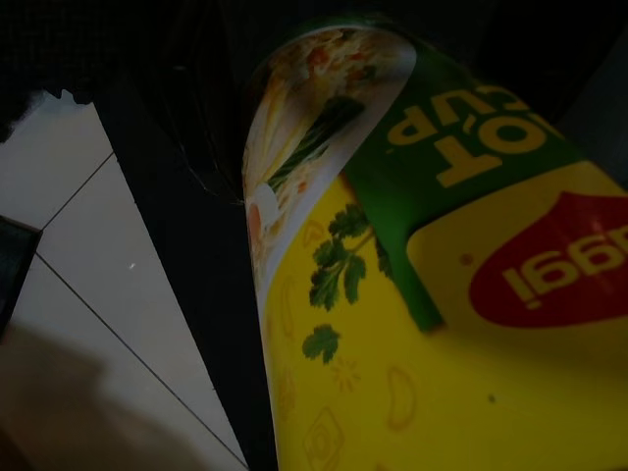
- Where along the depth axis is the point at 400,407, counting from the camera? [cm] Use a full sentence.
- The point at 400,407 lies at roughly 5.2 centimeters from the camera.
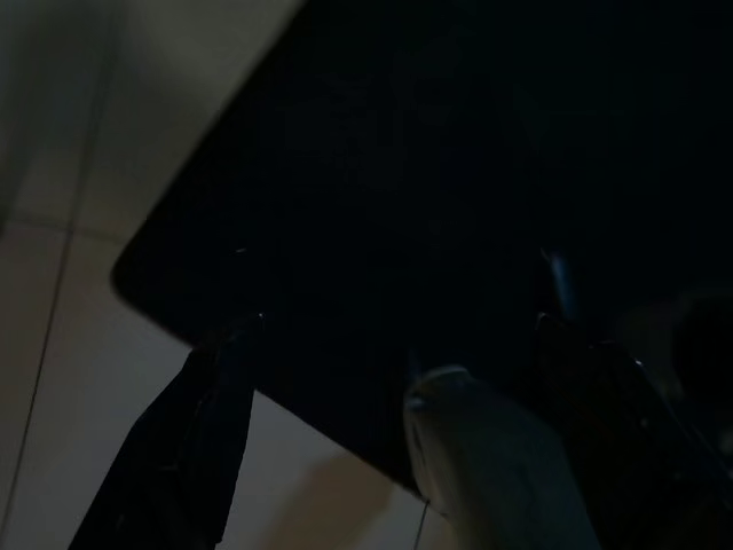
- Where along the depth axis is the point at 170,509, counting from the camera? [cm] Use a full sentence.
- The point at 170,509 lies at roughly 6.6 centimeters from the camera.
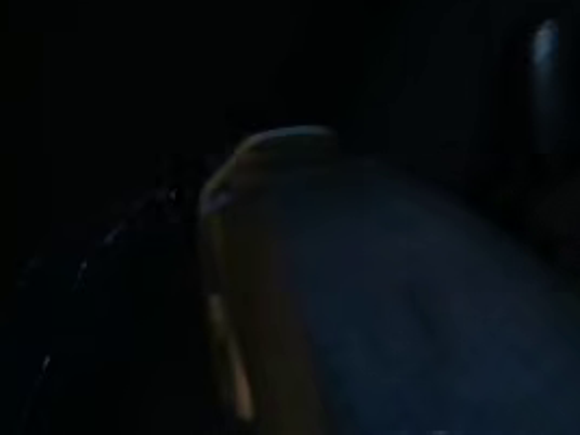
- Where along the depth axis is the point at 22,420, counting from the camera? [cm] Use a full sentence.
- The point at 22,420 lies at roughly 7.2 centimeters from the camera.
